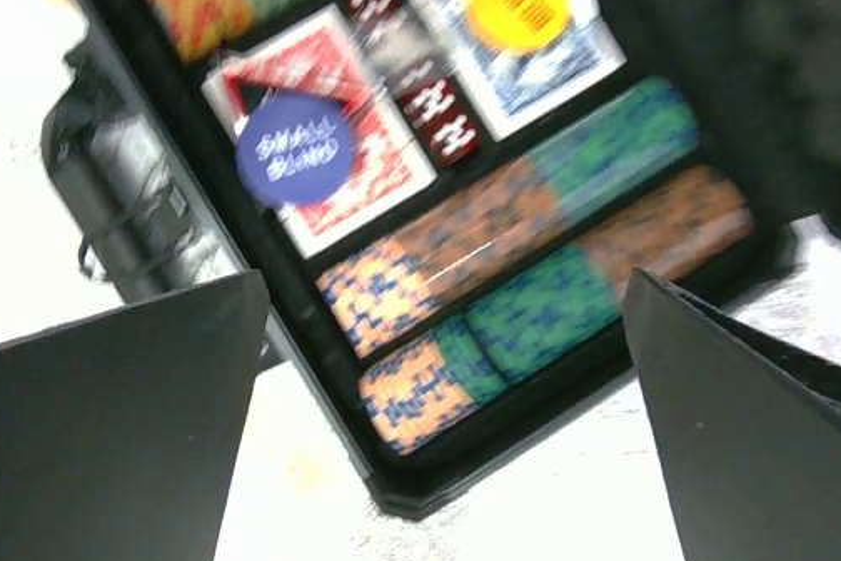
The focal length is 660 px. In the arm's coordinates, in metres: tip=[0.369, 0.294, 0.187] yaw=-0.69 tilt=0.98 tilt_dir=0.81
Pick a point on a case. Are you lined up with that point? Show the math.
Case: pixel (668, 9)
Spot straight below the gripper: (415, 280)
Gap right in the image ≈ 0.106 m
Gap up in the image ≈ 0.113 m
Image right, in the arm's axes = (cos(yaw), sin(yaw)) = (cos(-0.69), sin(-0.69)) = (0.771, -0.637)
Image up, in the arm's axes = (-sin(yaw), cos(yaw)) = (0.637, 0.771)
Move = gap right * image right + gap up * image up = 0.106 * (0.771, -0.637) + 0.113 * (0.637, 0.771) = (0.154, 0.020) m
New position = tip + move = (0.369, 0.294) + (0.154, 0.020) = (0.523, 0.314) m
Distance to move = sqrt(0.154^2 + 0.020^2) = 0.155 m
Lined up (within 0.02 m)? 0.155 >= 0.02, so no
